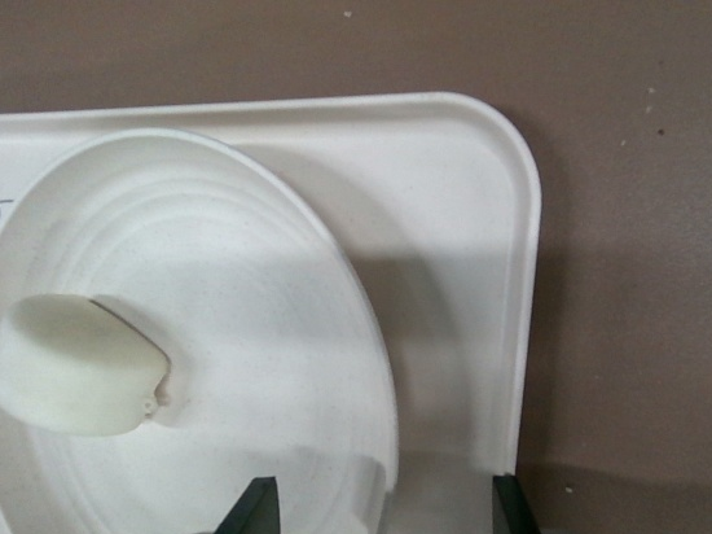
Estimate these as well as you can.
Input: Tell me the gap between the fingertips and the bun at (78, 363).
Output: ~0.118m
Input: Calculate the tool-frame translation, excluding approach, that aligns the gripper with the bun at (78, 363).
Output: left by 0.109m / up by 0.040m
